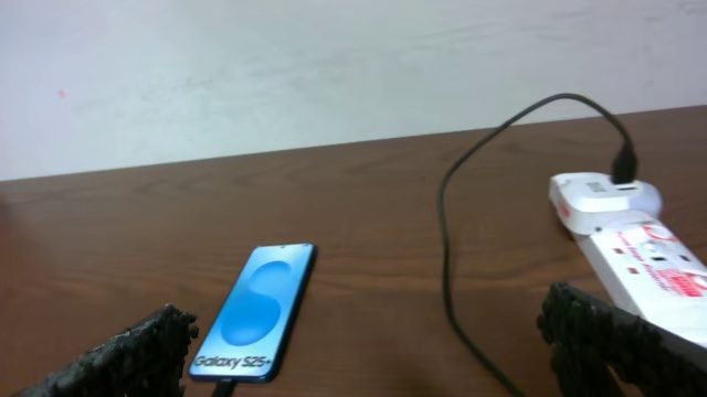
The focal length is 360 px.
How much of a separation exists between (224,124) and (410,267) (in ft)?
1.490

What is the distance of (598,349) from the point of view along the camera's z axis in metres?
0.073

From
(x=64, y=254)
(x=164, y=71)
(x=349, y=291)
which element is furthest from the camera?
(x=164, y=71)

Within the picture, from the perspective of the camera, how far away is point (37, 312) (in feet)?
1.286

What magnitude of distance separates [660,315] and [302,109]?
517 millimetres

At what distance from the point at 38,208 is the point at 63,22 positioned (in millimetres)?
326

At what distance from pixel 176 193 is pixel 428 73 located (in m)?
0.442

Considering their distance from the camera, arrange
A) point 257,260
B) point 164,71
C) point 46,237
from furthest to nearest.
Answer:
point 164,71, point 46,237, point 257,260

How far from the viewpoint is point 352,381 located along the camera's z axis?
259mm

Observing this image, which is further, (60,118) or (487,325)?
(60,118)

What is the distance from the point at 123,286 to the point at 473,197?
415 millimetres

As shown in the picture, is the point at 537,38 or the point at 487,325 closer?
the point at 487,325

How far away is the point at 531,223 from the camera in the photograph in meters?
0.367

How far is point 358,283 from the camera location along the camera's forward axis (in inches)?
13.38

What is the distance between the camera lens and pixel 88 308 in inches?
15.02

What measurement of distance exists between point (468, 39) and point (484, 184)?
0.718ft

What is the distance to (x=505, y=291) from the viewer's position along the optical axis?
0.985 feet

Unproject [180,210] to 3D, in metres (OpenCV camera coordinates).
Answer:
(-0.252, 0.019, 0.531)

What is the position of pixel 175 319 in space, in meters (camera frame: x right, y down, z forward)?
(-0.045, 0.032, 0.092)

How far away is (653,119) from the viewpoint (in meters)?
0.503

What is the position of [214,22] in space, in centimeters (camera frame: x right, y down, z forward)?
(-21.0, -27.2, 55.3)

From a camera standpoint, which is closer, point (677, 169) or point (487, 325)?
point (487, 325)

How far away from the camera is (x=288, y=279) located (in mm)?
350
